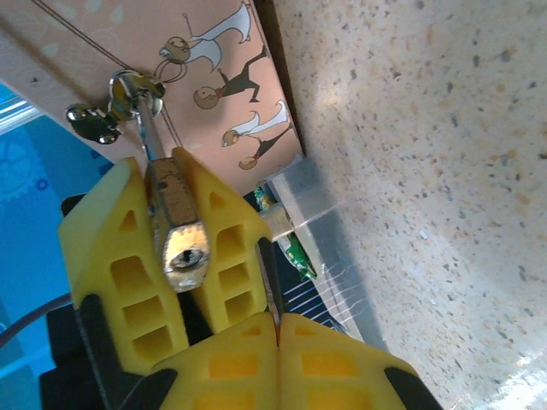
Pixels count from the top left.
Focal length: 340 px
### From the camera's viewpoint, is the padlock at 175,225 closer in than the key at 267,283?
yes

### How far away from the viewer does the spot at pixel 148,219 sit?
approximately 90 millimeters

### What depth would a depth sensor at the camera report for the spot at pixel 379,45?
approximately 92 millimeters

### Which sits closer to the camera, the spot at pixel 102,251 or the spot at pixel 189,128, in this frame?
the spot at pixel 102,251

